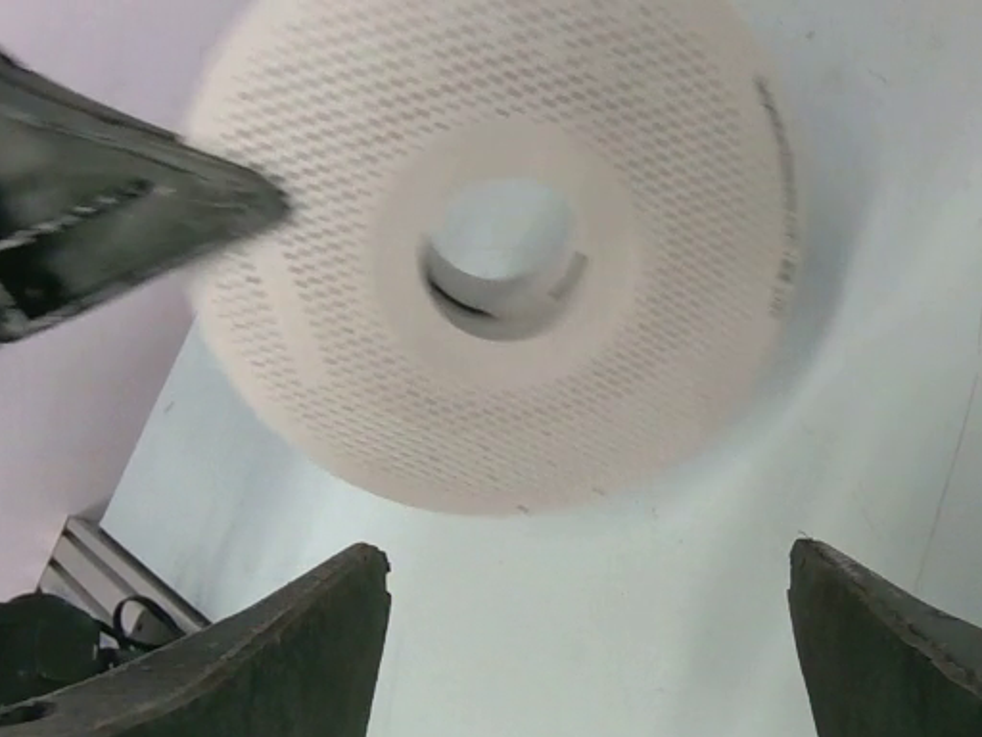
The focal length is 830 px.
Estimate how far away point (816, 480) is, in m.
0.358
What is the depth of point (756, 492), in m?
0.372
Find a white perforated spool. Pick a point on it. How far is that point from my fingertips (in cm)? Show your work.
Where the fingertips would meet: pixel (587, 559), depth ≈ 14.9 cm
White perforated spool: pixel (388, 100), depth ≈ 23.2 cm
Forward = object depth − fingertip depth = 23.2 − 14.9 = 8.3 cm
Right of the fingertips ≈ -5.6 cm
Down from the fingertips ≈ -12.0 cm
Distance = √(forward² + right² + down²) = √(8.3² + (-5.6)² + (-12.0)²) = 15.6 cm
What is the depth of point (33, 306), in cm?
23.4
